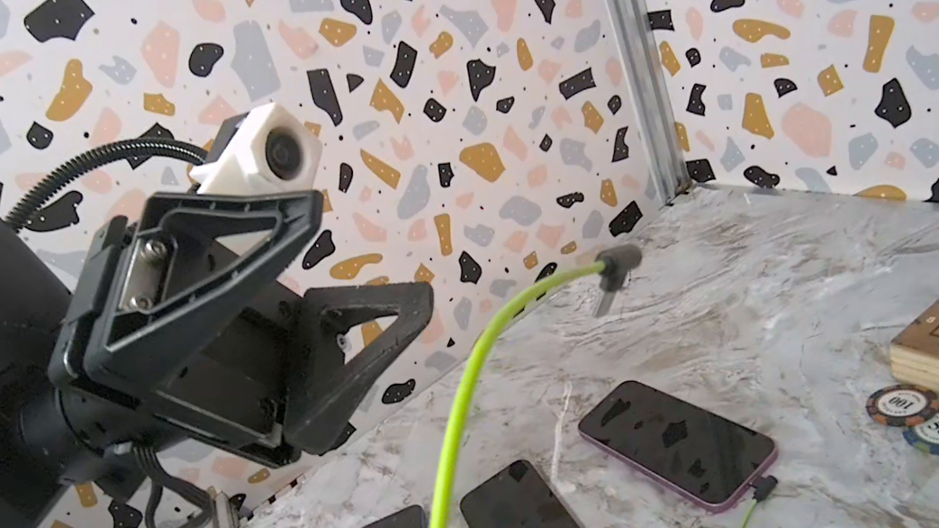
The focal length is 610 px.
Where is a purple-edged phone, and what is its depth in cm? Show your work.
Location: (694, 450)
Opposite edges: (599, 403), (753, 480)
Apparent size = √((753 - 599)² + (480 - 403)²) = 172 px
True size ≈ 13.9 cm
Distance from the camera = focal length × true size / apparent size = 610 × 13.9 / 172 = 49.3 cm
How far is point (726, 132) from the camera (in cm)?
75.7
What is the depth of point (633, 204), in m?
0.87
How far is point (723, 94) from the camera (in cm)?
73.3
